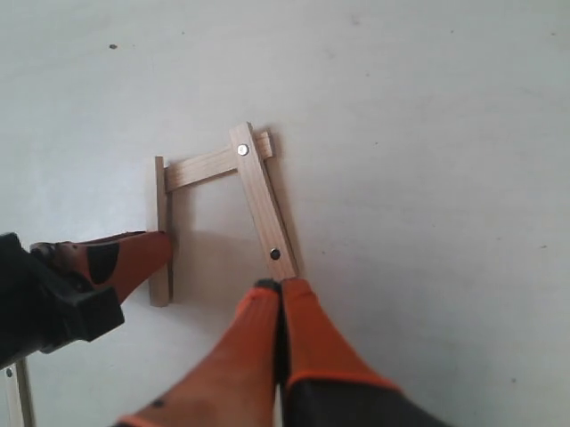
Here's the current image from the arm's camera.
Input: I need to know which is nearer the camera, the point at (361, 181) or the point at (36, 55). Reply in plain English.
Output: Comparing how far the point at (361, 181) and the point at (36, 55) are from the camera, the nearer is the point at (361, 181).
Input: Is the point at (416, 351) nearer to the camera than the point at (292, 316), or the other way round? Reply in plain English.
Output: Depth-wise, of the point at (292, 316) and the point at (416, 351), the nearer is the point at (292, 316).
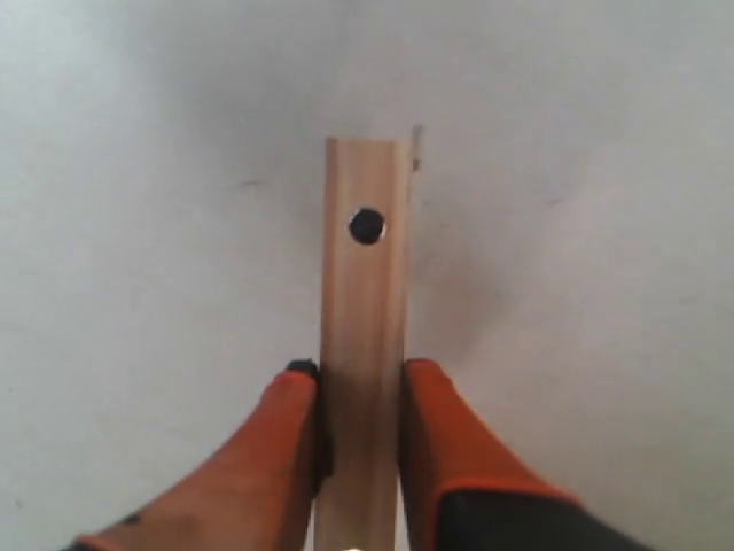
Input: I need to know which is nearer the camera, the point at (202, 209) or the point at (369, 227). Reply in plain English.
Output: Comparing how far the point at (202, 209) and the point at (369, 227) are from the camera, the nearer is the point at (369, 227).
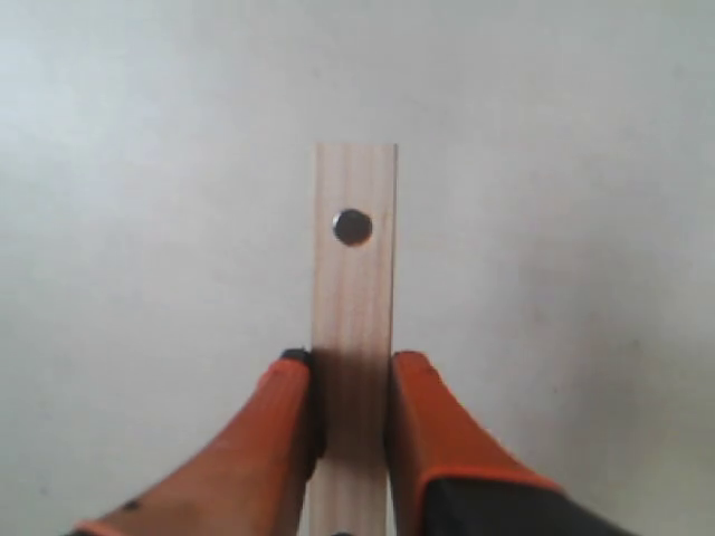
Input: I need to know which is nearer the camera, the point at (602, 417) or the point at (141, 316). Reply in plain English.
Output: Comparing how far the point at (602, 417) and the point at (141, 316) are from the camera, the nearer is the point at (602, 417).
